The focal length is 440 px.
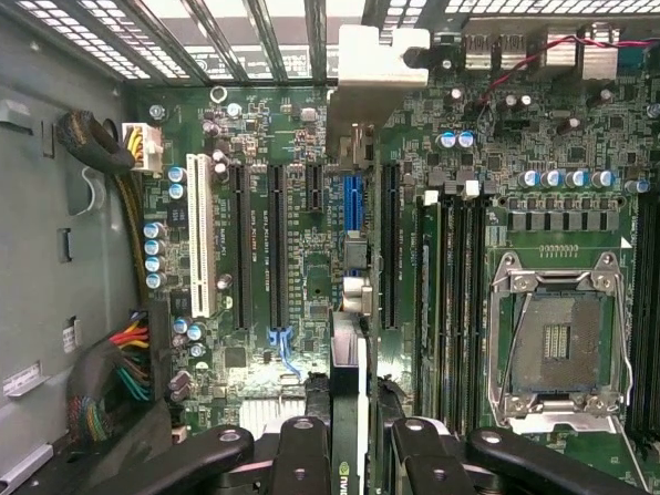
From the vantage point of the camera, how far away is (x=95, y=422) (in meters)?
0.178

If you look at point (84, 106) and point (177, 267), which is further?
point (177, 267)

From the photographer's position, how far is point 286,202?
240 millimetres

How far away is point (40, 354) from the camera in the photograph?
16.6cm

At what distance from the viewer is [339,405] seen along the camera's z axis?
0.128m

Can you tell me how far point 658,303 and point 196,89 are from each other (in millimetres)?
283

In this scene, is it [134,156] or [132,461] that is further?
[134,156]

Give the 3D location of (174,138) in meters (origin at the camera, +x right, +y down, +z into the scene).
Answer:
(-0.085, -0.059, 0.238)

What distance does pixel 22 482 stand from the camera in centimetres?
14.9

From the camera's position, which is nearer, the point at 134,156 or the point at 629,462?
the point at 134,156

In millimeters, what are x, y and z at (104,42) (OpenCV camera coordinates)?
(-91, -83, 175)

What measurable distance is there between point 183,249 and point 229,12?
130mm

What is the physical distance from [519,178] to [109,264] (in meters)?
0.220

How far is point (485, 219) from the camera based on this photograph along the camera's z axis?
23.8 centimetres

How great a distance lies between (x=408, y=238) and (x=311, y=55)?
105mm

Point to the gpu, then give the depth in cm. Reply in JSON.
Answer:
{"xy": [350, 389], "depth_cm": 12.9}

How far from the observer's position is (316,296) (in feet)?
0.801

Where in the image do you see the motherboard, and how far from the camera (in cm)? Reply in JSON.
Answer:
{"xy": [309, 279], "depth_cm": 24.3}

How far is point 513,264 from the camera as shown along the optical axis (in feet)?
0.795
